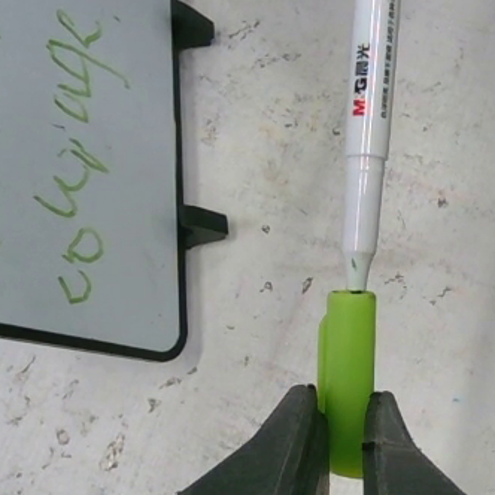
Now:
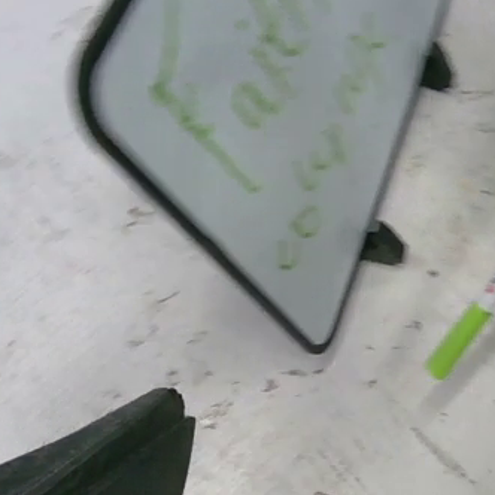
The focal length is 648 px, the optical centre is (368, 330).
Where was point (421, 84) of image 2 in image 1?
[176, 49]
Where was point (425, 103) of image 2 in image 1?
[195, 65]
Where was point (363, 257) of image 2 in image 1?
[185, 246]
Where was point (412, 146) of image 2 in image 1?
[201, 113]
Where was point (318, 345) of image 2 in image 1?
[167, 351]
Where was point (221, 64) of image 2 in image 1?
out of view
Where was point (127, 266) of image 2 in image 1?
out of view
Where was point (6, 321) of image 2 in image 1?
out of view
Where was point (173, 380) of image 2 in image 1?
[64, 439]
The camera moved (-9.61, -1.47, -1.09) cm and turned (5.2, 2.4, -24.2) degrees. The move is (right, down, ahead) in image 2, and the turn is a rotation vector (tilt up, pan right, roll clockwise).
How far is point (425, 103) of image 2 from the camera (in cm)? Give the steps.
Match in image 1: (195, 65)
Lens distortion: small
Corrected for the turn = (195, 65) rotated by (-5.2, -2.4, 24.2) degrees = (282, 77)
Parallax in x = 282 - 425 = -143 px
Pixels from centre = 282 - 368 = -86 px
Depth = (focal length · move right - pixels from centre · move ahead) / parallax = (648 · (-9.61) - (-86) · (-1.09)) / (-143) = (-6227.28 - 93.74) / (-143) = -6321.02 / (-143) = 44.2 cm
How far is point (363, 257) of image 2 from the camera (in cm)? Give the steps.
Match in image 1: (185, 246)
Lens distortion: small
Corrected for the turn = (185, 246) rotated by (-5.2, -2.4, 24.2) degrees = (197, 230)
Parallax in x = 197 - 363 = -166 px
Pixels from centre = 197 - 368 = -171 px
Depth = (focal length · move right - pixels from centre · move ahead) / parallax = (648 · (-9.61) - (-171) · (-1.09)) / (-166) = (-6227.28 - 186.39) / (-166) = -6413.67 / (-166) = 38.6 cm
